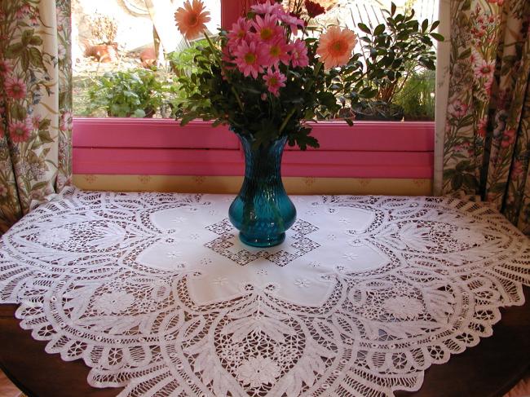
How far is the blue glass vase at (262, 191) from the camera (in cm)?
113.5
